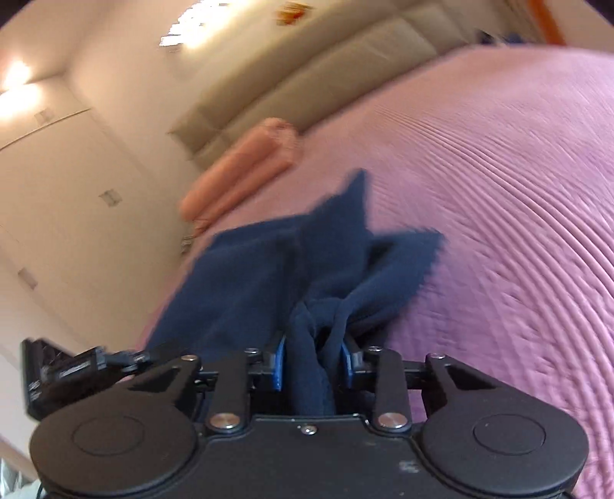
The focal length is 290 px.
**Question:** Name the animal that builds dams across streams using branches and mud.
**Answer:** The beaver

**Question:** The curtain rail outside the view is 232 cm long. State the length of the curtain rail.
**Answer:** The curtain rail is 232 cm long.

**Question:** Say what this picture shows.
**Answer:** A black gripper is holding a bunched dark blue cloth beside a bed with a pink ridged cover.

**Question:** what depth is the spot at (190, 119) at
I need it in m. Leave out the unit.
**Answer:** 1.52

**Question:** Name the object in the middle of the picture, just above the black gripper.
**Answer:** It is a dark blue piece of cloth.

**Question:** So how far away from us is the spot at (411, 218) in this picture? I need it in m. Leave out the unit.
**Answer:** 0.34

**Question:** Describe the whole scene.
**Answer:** The view is tilted and shows a bedroom with a bed covered in a pink ridged bedspread and a padded beige headboard behind it. Dark blue fabric is bunched up at the black gripper in the foreground. Something orange and folded sits near the head of the bed, and pale cabinet or drawer fronts are blurred on the left.

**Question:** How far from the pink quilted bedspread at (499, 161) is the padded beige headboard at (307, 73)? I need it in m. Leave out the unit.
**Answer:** 1.45

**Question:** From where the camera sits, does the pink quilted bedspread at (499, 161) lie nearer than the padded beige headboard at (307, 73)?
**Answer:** Yes.

